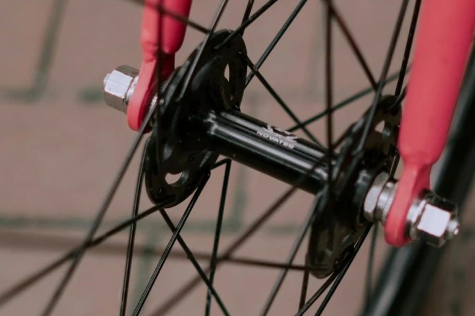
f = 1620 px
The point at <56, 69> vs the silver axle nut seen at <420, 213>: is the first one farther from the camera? yes
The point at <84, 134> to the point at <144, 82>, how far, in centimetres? 32.3 cm
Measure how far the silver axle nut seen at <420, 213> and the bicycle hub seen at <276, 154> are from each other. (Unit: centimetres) 5.6 cm
